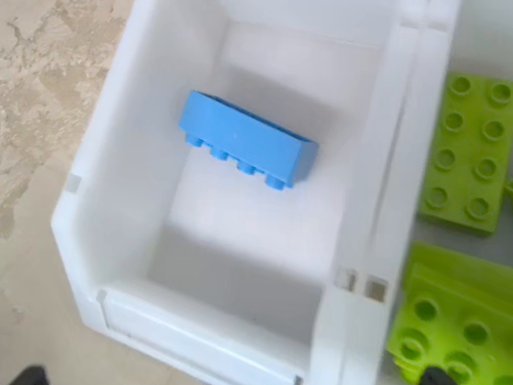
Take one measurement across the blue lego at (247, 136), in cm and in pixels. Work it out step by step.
Physical size ≈ 2.3 cm
Opposite edges: (235, 164), (257, 116)
Size in pixels = √((257 − 235)² + (164 − 116)²) = 53 px
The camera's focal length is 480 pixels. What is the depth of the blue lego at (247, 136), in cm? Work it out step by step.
Depth = focal length × physical size ÷ size in pixels = 480 × 2.3 ÷ 53 = 20.8 cm
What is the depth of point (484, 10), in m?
0.193
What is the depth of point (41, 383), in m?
0.091
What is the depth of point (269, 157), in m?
0.219
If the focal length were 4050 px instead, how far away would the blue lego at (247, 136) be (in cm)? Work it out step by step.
Depth = focal length × physical size ÷ size in pixels = 4050 × 2.3 ÷ 53 = 175.8 cm
